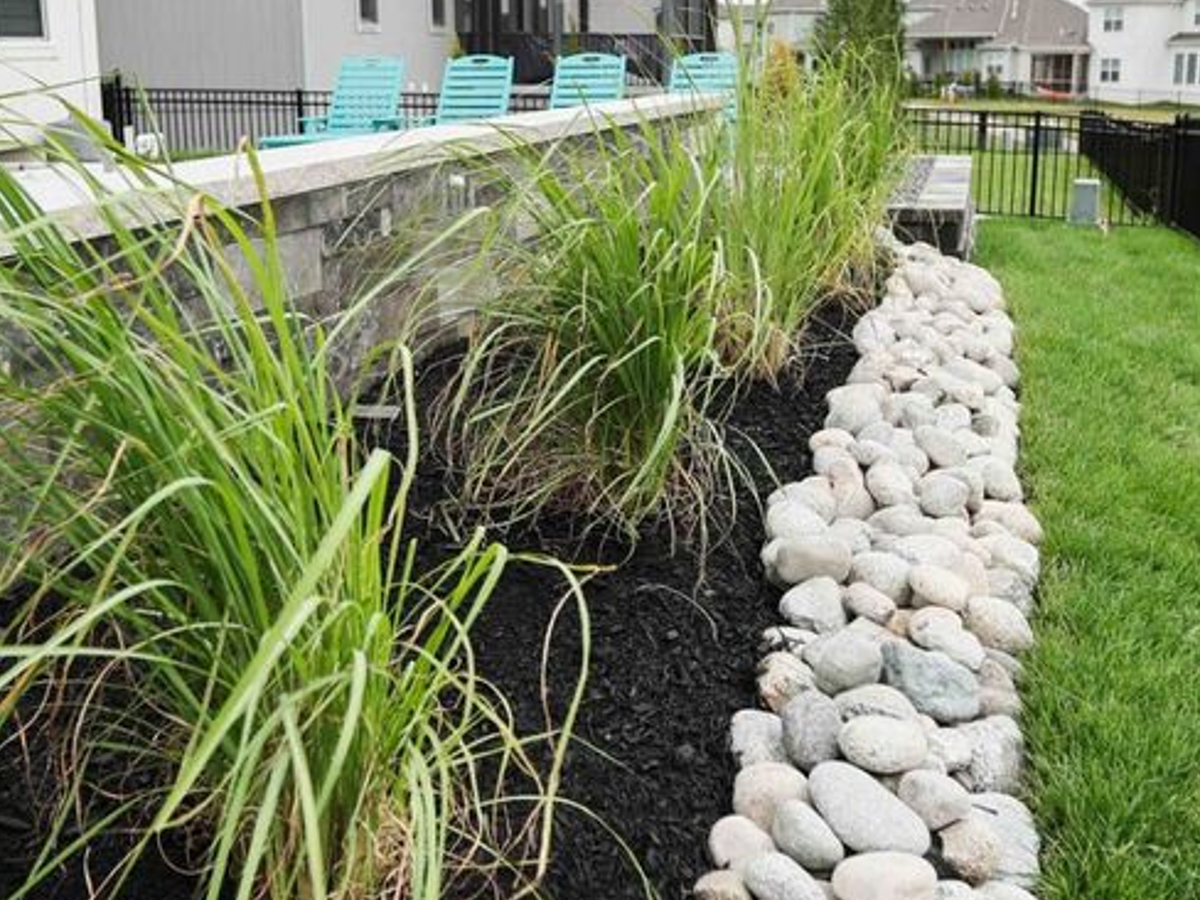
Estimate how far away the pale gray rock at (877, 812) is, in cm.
208.6
